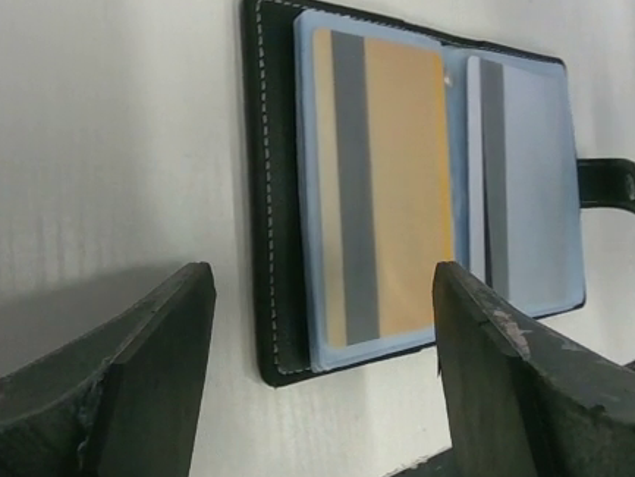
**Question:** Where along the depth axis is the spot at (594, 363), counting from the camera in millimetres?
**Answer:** 89

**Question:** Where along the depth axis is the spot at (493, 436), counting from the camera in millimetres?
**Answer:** 99

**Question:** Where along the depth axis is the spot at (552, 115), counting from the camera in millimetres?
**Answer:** 241

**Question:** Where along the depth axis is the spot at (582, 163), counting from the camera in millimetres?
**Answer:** 261

